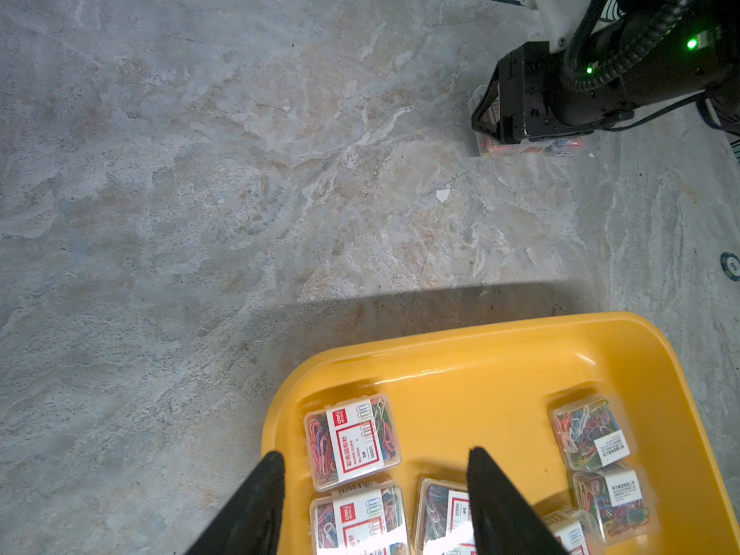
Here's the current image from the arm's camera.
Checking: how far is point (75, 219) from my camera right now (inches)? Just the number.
10.1
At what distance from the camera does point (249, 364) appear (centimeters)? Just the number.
25.6
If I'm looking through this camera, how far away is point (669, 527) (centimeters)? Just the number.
27.0
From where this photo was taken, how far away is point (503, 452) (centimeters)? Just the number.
27.8
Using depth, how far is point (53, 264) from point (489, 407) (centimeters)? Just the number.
37.9
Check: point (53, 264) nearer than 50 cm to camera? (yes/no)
Yes
